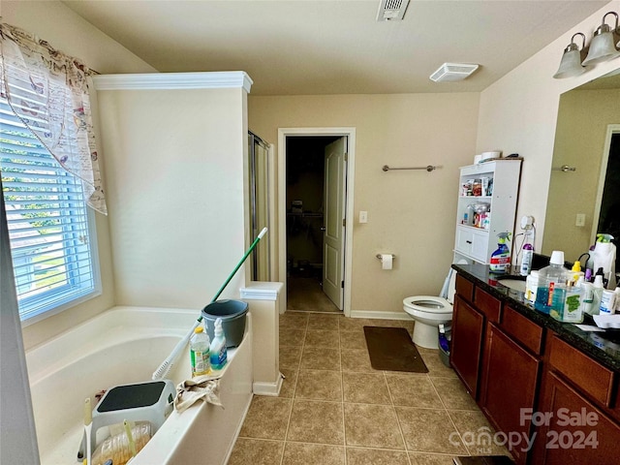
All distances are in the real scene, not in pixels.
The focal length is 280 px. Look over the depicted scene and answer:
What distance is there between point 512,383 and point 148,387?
1.88 meters

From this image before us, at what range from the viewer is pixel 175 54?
2104 mm

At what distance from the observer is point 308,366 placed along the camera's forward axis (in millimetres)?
2262

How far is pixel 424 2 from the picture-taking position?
4.95 ft

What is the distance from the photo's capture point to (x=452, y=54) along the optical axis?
2062 mm

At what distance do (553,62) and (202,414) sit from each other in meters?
2.90

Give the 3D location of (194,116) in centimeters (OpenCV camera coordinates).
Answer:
(-75, -75, 182)

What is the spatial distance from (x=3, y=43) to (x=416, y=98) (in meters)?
2.93

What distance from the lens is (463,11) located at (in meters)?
1.58

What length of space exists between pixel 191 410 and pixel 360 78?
2647 millimetres

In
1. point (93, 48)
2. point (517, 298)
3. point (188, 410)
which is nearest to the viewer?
point (188, 410)

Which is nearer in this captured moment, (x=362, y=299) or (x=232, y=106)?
(x=232, y=106)

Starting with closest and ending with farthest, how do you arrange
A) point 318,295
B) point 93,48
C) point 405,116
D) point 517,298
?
1. point 517,298
2. point 93,48
3. point 405,116
4. point 318,295

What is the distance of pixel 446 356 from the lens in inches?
89.2

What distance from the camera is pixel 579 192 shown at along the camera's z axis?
1.69 meters

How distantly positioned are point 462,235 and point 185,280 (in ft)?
8.03

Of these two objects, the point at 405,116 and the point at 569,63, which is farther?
the point at 405,116

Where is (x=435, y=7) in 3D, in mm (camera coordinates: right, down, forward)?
(694, -1247, 1551)

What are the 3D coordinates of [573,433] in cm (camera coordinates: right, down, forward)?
(101, 77, 107)

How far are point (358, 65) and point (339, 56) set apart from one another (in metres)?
0.21

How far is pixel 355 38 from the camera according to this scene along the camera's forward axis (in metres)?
1.85

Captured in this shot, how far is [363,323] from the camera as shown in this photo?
303 centimetres
